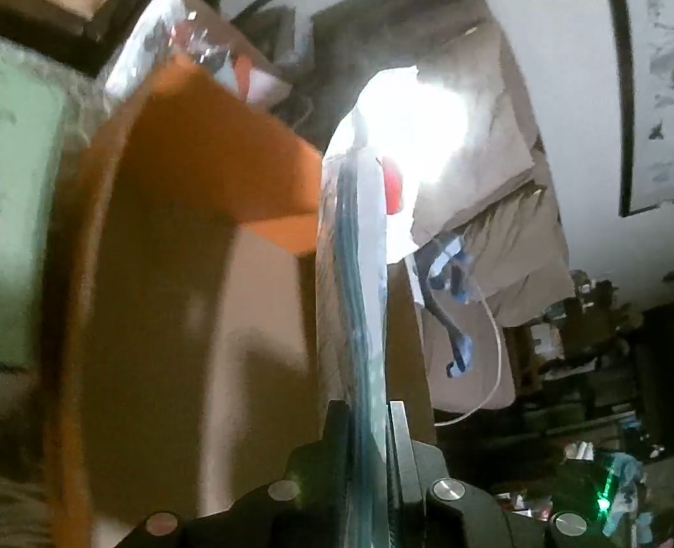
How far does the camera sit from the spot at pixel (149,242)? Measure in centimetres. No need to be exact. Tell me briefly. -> The depth of the spot at pixel (149,242) is 22 cm.
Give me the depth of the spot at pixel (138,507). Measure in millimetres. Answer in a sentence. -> In camera coordinates, the spot at pixel (138,507) has a depth of 158 mm.
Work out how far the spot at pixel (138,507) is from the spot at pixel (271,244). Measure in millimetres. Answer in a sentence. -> The distance separating the spot at pixel (138,507) and the spot at pixel (271,244) is roughly 220 mm.
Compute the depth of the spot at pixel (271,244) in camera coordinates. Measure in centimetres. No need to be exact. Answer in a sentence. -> The z-distance from the camera to the spot at pixel (271,244) is 32 cm.
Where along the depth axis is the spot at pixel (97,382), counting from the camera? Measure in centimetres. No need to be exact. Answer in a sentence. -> Seen from the camera, the spot at pixel (97,382) lies at a depth of 17 cm.
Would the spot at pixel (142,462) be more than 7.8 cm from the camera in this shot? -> Yes
